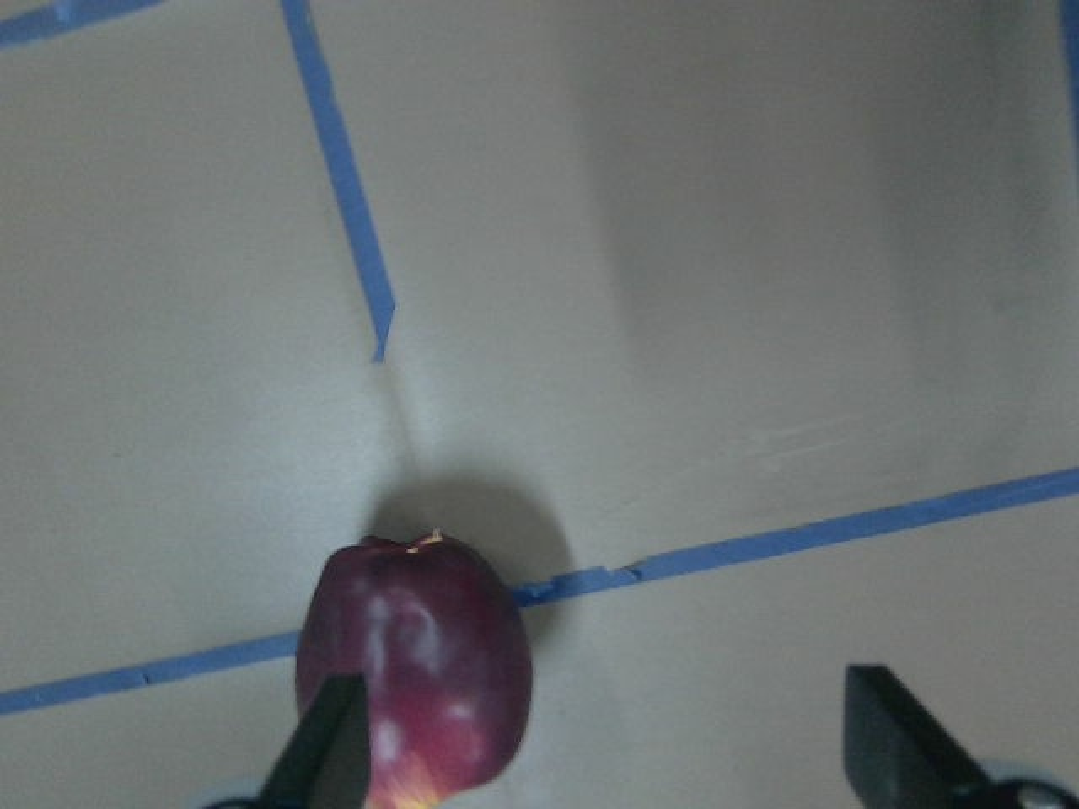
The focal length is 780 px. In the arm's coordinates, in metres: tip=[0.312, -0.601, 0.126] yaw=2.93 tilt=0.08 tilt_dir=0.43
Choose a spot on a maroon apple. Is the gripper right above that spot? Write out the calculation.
Maroon apple: at (417, 616)
Spot straight below the gripper: (597, 506)
Error right in the picture: about -0.058 m
Error up in the picture: about -0.023 m
Picture right, in the arm's axes = (cos(yaw), sin(yaw)) = (cos(2.93), sin(2.93)) = (-0.978, 0.210)
Picture up, in the arm's axes = (-sin(yaw), cos(yaw)) = (-0.210, -0.978)
Move = error right * picture right + error up * picture up = -0.058 * (-0.978, 0.210) + (-0.023) * (-0.210, -0.978) = (0.062, 0.010) m
Goal = tip + move = (0.312, -0.601) + (0.062, 0.010) = (0.374, -0.591) m
Distance to move = sqrt(0.062^2 + 0.010^2) = 0.063 m
Lined up (within 0.02 m)? 0.063 >= 0.02, so no
